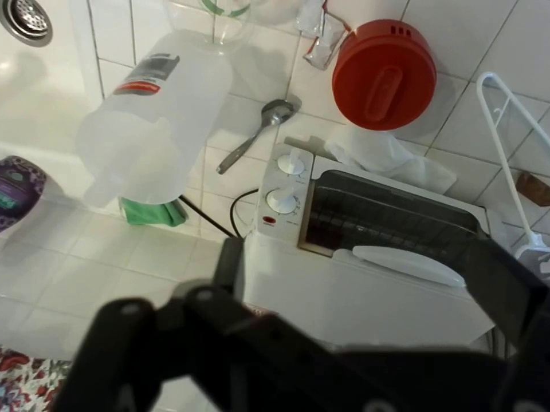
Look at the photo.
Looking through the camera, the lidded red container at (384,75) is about 18.8 in away.
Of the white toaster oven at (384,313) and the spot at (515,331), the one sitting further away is the white toaster oven at (384,313).
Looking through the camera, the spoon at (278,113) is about 23.6 in away.
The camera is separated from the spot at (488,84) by 21.0 in.
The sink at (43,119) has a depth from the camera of 34.1 in.
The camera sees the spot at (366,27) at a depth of 19.4 in.
